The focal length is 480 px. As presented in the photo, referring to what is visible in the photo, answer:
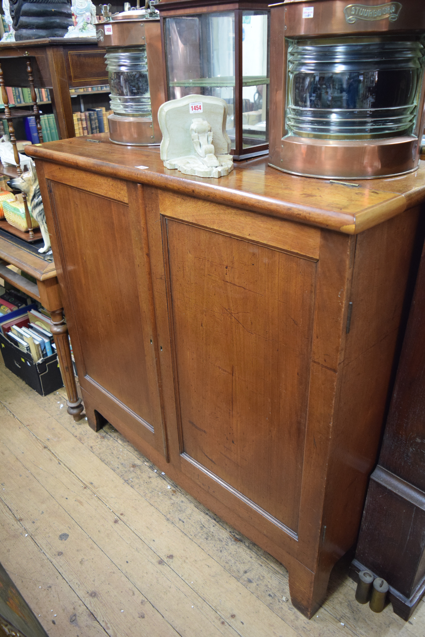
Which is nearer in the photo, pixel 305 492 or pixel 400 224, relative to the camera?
pixel 400 224

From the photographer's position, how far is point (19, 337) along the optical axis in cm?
223

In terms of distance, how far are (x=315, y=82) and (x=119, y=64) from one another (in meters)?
0.72

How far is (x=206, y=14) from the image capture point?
1148mm

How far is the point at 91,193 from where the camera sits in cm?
138

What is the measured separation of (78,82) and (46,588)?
1.92 meters

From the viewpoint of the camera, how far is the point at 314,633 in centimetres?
129

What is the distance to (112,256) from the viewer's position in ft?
4.70

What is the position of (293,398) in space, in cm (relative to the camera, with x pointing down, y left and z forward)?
(18, -18, 107)

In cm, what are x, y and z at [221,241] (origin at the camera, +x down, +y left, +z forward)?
(-17, -2, 105)

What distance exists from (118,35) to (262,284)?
0.89 metres

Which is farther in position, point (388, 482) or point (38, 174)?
point (38, 174)

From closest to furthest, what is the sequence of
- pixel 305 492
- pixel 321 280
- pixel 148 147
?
pixel 321 280, pixel 305 492, pixel 148 147

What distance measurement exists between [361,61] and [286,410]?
724mm

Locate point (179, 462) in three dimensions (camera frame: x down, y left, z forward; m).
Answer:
(0.47, 0.11, 1.57)

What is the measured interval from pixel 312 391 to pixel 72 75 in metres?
1.75

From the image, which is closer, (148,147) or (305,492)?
(305,492)

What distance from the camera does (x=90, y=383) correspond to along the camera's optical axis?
1.91 metres

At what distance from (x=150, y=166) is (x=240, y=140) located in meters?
0.23

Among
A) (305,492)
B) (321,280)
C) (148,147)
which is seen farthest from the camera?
(148,147)

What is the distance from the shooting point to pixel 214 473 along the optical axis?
144 centimetres

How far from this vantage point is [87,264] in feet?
5.15

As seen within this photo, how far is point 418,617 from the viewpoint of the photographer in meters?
1.33
